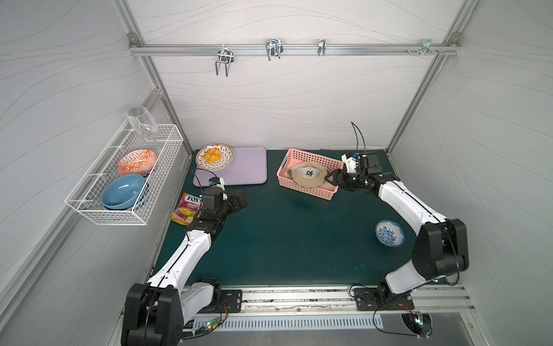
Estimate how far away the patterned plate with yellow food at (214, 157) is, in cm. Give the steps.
Actual size ≈ 20.6 cm
Opposite edges: (195, 157), (233, 157)
Apparent size = 233 − 195 = 38 px
Focal length ≈ 210 px
Distance = focal length × actual size ÷ apparent size = 210 × 20.6 ÷ 38 = 113.8 cm
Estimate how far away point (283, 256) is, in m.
0.87
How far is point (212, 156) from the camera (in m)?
1.16
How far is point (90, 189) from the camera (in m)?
0.58
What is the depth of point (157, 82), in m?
0.91
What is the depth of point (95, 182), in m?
0.60
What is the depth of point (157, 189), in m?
0.66
